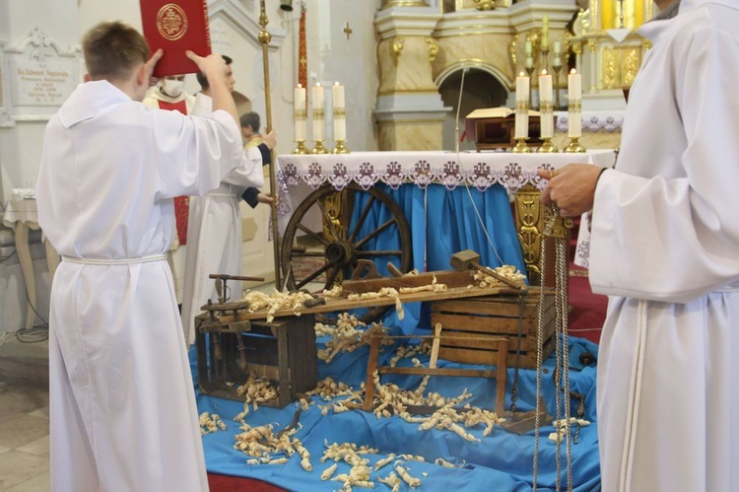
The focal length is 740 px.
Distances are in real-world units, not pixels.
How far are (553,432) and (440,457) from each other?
20.3 inches

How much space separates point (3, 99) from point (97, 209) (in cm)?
358

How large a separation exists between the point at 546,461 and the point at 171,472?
1.54 meters

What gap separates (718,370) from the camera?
62.9 inches

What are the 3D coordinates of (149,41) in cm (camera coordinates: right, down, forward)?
(-86, -80, 288)

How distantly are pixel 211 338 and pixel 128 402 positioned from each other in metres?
1.45

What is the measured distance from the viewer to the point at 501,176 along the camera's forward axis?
439 cm

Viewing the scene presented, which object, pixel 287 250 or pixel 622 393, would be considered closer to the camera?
pixel 622 393

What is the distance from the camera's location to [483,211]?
459cm

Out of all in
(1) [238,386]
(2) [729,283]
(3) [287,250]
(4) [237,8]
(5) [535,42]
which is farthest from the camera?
(5) [535,42]

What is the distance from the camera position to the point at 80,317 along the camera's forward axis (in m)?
2.57

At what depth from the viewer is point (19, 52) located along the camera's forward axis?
5.46 metres

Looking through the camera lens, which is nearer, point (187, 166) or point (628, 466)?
point (628, 466)

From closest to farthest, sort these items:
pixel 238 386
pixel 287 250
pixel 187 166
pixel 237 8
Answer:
pixel 187 166
pixel 238 386
pixel 287 250
pixel 237 8

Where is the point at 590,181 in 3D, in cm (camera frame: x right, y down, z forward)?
(51, -15, 170)

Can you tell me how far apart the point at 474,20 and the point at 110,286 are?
8.53 metres

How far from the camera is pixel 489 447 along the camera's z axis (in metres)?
3.24

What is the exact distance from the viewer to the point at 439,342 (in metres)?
4.01

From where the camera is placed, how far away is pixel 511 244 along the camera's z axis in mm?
4527

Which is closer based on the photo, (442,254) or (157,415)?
(157,415)

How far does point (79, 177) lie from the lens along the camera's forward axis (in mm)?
2484

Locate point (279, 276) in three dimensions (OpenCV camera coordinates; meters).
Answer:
(-0.60, 0.20, 4.87)

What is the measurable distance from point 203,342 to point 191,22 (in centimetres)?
182
